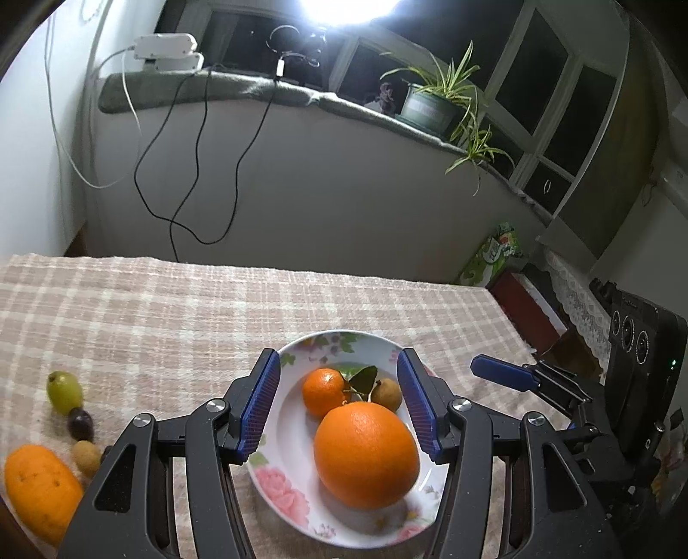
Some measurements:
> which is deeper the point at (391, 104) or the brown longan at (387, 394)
the point at (391, 104)
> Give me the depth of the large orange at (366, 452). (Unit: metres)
0.125 m
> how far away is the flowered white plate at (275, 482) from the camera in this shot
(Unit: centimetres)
12.6 cm
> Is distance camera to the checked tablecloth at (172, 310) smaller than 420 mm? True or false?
true
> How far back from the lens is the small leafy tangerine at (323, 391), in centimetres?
17.6 cm
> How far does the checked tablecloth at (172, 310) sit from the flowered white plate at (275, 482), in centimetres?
17.6 cm
